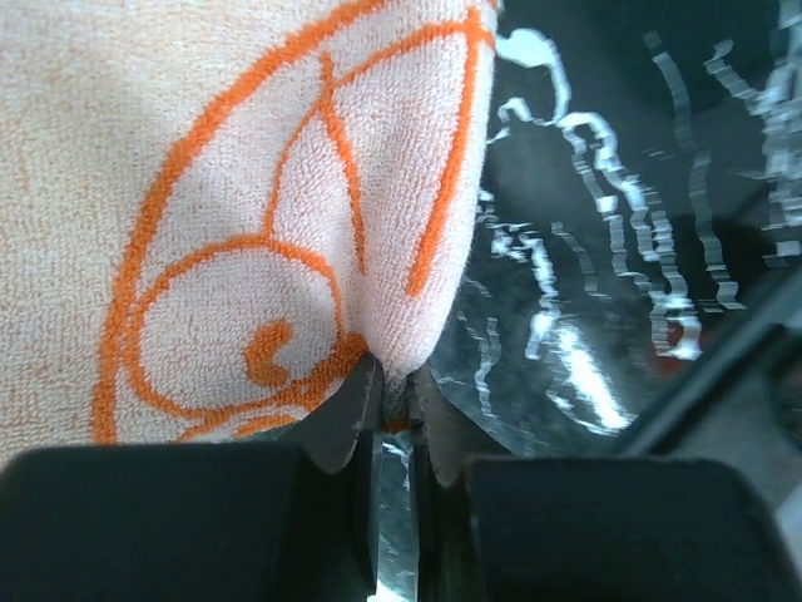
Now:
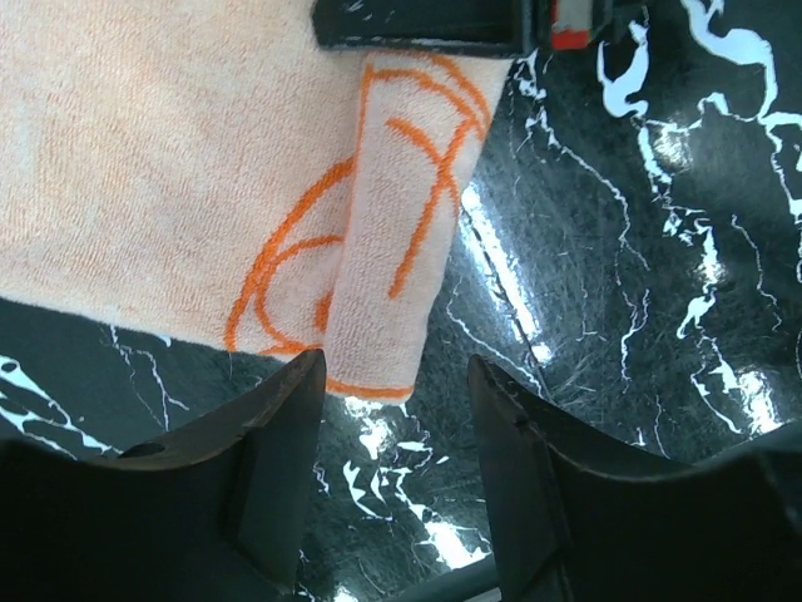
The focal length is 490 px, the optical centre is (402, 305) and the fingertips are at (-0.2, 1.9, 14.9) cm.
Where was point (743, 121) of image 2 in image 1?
[542, 125]
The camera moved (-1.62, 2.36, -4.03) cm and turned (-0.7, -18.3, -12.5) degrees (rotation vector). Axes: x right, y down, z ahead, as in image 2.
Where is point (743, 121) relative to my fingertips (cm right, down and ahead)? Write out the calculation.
In image 1: (542, 125)
Lens distortion: small, but the point shifts too little to triangulate reliably
Depth by eye ≈ 19.4 cm
Right of the camera ≈ 13.7 cm
Down from the camera ≈ -7.4 cm
Offset = (right, down, depth) − fingertips = (13.7, -7.4, 19.4) − (-0.2, 1.9, 14.9) = (13.9, -9.3, 4.5) cm
Would the fingertips close on that exact spot? no
